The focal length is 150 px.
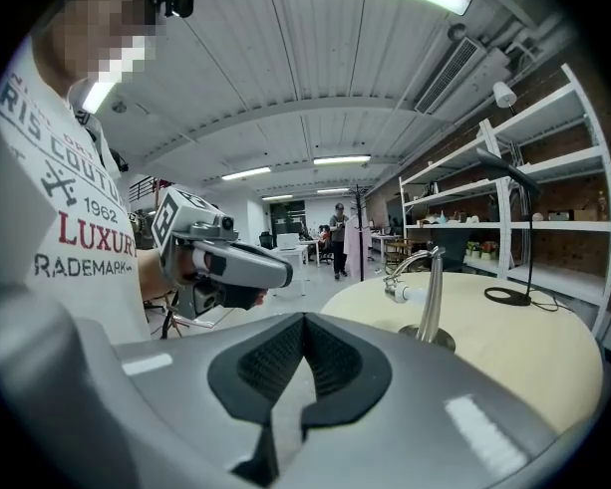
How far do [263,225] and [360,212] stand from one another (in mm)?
3758

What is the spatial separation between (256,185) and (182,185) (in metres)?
2.433

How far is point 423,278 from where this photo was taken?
69.2 cm

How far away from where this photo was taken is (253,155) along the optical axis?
297.8 cm

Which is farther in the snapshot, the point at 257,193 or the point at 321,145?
the point at 257,193

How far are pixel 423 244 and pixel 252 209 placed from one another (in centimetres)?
493.6

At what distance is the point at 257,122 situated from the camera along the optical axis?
171.0 centimetres

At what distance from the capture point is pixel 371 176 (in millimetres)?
4506

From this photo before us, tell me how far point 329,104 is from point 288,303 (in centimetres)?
284.8

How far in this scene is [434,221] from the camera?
1.854 meters

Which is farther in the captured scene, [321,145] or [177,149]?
[321,145]

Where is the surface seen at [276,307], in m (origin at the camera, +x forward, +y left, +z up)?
(2.034, 0.409, -0.896)

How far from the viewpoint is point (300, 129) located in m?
2.277

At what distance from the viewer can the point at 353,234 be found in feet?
7.822

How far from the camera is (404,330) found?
322mm

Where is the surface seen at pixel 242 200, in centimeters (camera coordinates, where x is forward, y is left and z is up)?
(481.7, 215.9, 150.5)

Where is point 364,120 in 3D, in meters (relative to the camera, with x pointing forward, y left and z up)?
(1.996, -1.001, 2.100)

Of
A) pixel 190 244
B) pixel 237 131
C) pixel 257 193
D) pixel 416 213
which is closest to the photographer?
pixel 190 244

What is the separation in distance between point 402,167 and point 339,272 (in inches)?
119.26

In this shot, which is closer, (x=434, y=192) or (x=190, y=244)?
(x=190, y=244)

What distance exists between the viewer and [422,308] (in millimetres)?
450

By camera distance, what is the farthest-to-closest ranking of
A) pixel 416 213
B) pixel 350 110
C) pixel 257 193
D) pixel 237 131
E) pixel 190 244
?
1. pixel 257 193
2. pixel 416 213
3. pixel 237 131
4. pixel 350 110
5. pixel 190 244

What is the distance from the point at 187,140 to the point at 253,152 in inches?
54.45
